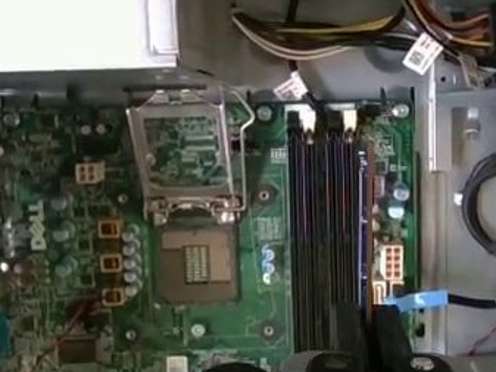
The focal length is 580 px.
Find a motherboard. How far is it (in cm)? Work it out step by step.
Pixel: (172, 238)
Edge pixels: (8, 283), (417, 249)
Apparent span = √((417 - 8)² + (283 - 249)²) = 410 px
Real span ≈ 22.1 cm
Distance from the camera = focal length × real span / apparent span = 580 × 22.1 / 410 = 31.3 cm
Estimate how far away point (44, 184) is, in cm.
30.5
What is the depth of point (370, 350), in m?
0.147
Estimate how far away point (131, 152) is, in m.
0.304
